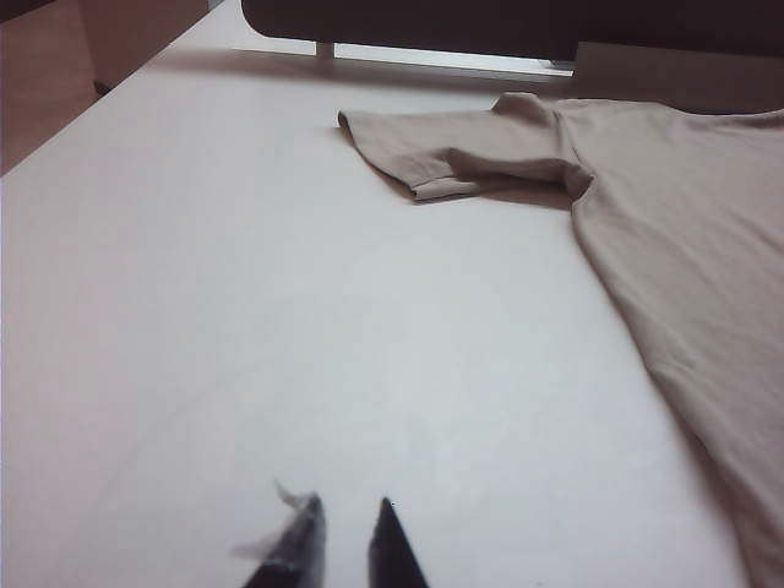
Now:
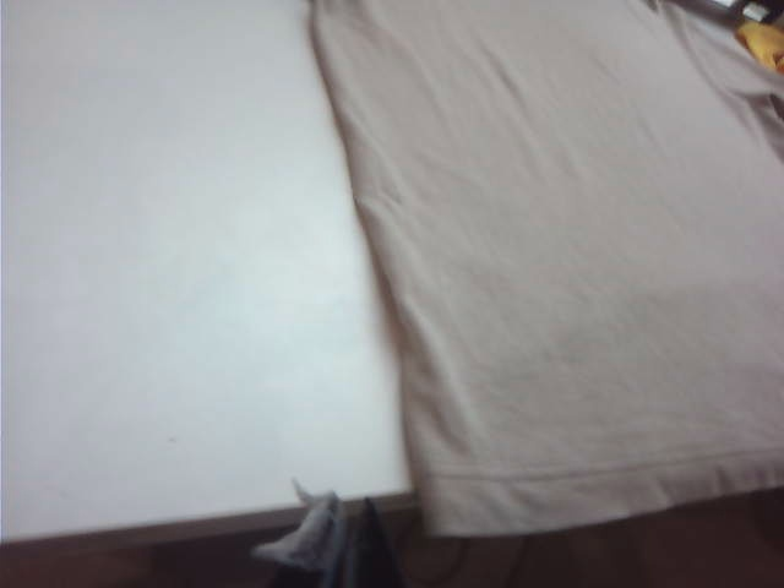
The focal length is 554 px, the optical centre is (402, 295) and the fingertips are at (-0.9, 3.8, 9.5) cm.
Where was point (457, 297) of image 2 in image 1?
[777, 454]
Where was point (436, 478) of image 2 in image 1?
out of view
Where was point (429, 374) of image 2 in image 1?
[772, 534]
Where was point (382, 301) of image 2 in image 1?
[696, 458]
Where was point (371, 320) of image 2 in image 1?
[690, 476]
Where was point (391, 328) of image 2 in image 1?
[711, 485]
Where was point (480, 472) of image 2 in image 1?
out of view
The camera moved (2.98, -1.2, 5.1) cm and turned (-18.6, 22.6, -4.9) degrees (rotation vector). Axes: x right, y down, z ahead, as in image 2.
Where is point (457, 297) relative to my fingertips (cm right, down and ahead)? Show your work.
In image 1: (777, 454)
Lens distortion: small
Corrected for the turn = (777, 454) rotated by (18.6, -22.6, 4.9) degrees = (501, 276)
Parallax in x = 501 − 457 = 44 px
Pixels from centre = 501 − 402 = 99 px
Depth = (focal length × move right − pixels from centre × move ahead) / parallax = (554 × 2.98 − 99 × 5.1) / 44 = (1650.92 − 504.9) / 44 = 1146.02 / 44 = 26.0 cm
Right of the camera = (x − centre x) × depth / focal length = (457 − 402) × 26.0 / 554 = 2.6 cm
Down from the camera = (y − centre y) × depth / focal length = (297 − 295) × 26.0 / 554 = 0.1 cm
From the fingertips = (right, down, depth) − fingertips = (2.6, 0.1, 26.0) − (-0.9, 3.8, 9.5) = (3.5, -3.7, 16.5) cm
If I closed now, would that point be between the fingertips? no
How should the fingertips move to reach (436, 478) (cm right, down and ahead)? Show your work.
In image 1: out of view, so can't triangulate
Depth ≈ 20.1 cm
Right of the camera = (x − centre x) × depth / focal length = (436 − 402) × 20.1 / 554 = 1.2 cm
Down from the camera = (y − centre y) × depth / focal length = (478 − 295) × 20.1 / 554 = 6.6 cm
From the fingertips = (right, down, depth) − fingertips = (1.2, 6.6, 20.1) − (-0.9, 3.8, 9.5) = (2.1, 2.8, 10.6) cm
If I closed now, would that point be between the fingertips? no
